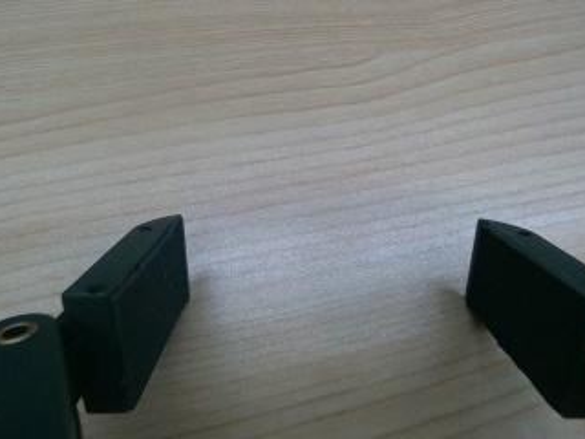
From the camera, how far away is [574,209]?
0.124 meters

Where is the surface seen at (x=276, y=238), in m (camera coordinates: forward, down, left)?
(0.118, 0.006, 0.005)

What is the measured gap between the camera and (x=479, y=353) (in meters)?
0.103

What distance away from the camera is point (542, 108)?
0.470 ft

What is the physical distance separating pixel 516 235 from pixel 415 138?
0.200ft

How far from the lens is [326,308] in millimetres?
108

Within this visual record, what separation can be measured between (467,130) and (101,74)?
135 millimetres

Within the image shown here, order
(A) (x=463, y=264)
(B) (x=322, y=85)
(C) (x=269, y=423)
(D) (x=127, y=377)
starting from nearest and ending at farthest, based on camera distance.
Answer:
(D) (x=127, y=377)
(C) (x=269, y=423)
(A) (x=463, y=264)
(B) (x=322, y=85)

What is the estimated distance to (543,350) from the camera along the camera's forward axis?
7.2 centimetres

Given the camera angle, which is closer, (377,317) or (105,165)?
(377,317)

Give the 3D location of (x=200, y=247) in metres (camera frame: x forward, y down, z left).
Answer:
(0.116, 0.008, 0.027)

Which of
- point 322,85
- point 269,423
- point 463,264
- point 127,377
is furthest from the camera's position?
point 322,85

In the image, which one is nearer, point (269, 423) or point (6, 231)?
point (269, 423)

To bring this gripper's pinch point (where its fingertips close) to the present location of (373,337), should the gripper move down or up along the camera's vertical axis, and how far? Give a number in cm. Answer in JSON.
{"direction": "down", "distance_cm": 2.3}

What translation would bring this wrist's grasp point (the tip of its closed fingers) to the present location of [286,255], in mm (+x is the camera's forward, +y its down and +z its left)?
(2, 3, 11)

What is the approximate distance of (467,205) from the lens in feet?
0.407

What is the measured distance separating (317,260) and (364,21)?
0.108 metres

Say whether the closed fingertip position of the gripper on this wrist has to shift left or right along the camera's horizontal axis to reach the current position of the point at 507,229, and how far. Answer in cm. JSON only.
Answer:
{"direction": "right", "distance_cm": 3.8}

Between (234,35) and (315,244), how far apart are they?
3.76 inches

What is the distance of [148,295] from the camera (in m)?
0.072

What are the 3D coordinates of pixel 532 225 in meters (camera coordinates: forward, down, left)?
(0.121, 0.002, -0.073)

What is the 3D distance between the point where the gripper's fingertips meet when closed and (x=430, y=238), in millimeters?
32

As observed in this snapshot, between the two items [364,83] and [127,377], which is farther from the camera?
[364,83]

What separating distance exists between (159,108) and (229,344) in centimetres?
8.6

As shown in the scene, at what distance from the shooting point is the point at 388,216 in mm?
122

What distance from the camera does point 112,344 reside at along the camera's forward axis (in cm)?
6.3

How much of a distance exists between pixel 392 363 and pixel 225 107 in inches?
3.91
